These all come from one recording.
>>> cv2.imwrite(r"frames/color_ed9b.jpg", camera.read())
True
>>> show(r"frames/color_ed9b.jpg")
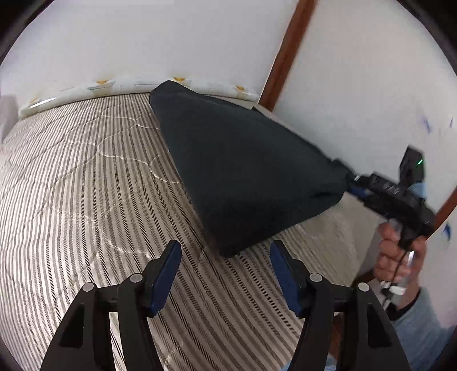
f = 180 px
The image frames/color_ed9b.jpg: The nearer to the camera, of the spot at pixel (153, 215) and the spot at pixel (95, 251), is the spot at pixel (95, 251).
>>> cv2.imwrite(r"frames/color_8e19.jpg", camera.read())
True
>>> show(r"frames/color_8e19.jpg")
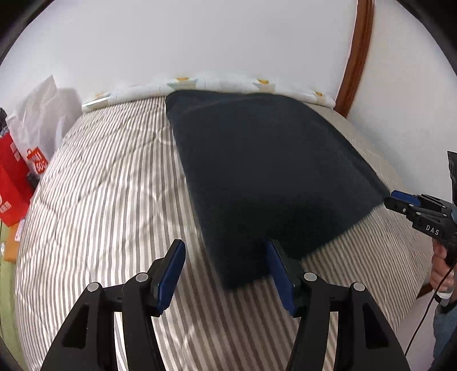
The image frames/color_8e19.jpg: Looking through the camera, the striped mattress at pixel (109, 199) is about 17.9 centimetres away.
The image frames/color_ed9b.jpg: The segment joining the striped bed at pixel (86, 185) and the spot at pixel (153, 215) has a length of 9.5 centimetres.
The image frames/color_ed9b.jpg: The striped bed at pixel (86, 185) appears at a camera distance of 15.4 centimetres.
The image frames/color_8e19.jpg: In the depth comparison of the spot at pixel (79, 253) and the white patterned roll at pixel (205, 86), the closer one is the spot at pixel (79, 253).
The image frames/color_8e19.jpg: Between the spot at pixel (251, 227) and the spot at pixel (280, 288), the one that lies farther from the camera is the spot at pixel (251, 227).
